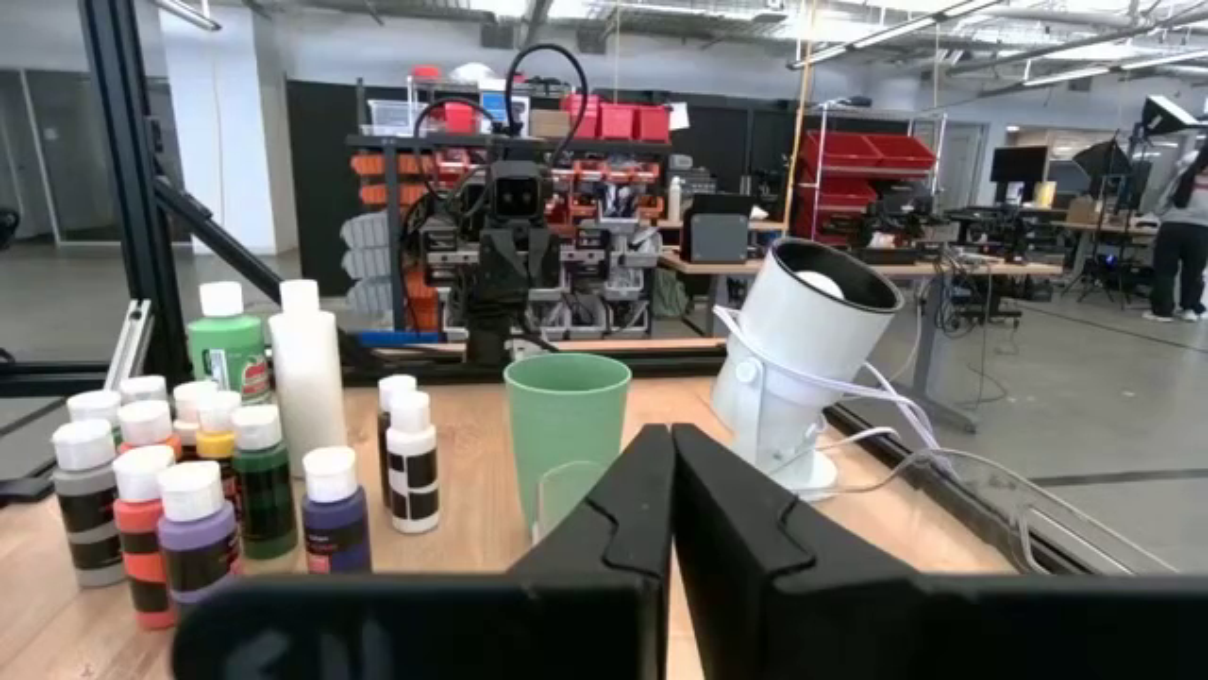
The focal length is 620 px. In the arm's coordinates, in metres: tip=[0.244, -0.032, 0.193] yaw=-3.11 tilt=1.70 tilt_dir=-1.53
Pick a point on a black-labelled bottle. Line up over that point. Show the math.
Black-labelled bottle: at (85, 488)
Spot straight below the gripper: below the image
Offset right in the image: about -0.314 m
Offset up in the image: about 0.226 m
Image right, in the arm's axes = (cos(yaw), sin(yaw)) = (cos(-3.11), sin(-3.11)) = (-1.000, -0.032)
Image up, in the arm's axes = (-sin(yaw), cos(yaw)) = (0.032, -1.000)
Move = offset right * image right + offset up * image up = -0.314 * (-1.000, -0.032) + 0.226 * (0.032, -1.000) = (0.321, -0.216) m
New position = tip + move = (0.244, -0.032) + (0.321, -0.216) = (0.565, -0.248) m
Length of the move = sqrt(0.321^2 + (-0.216)^2) = 0.387 m
Lined up to begin with (within 0.02 m)? 0.387 >= 0.02, so no
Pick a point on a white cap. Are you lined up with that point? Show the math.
White cap: at (82, 441)
Spot straight below the gripper: below the image
Offset right in the image: about -0.316 m
Offset up in the image: about 0.231 m
Image right, in the arm's axes = (cos(yaw), sin(yaw)) = (cos(-3.11), sin(-3.11)) = (-1.000, -0.032)
Image up, in the arm's axes = (-sin(yaw), cos(yaw)) = (0.032, -1.000)
Move = offset right * image right + offset up * image up = -0.316 * (-1.000, -0.032) + 0.231 * (0.032, -1.000) = (0.323, -0.221) m
New position = tip + move = (0.244, -0.032) + (0.323, -0.221) = (0.567, -0.253) m
Length of the move = sqrt(0.323^2 + (-0.221)^2) = 0.391 m
Lined up (within 0.02 m)? 0.391 >= 0.02, so no
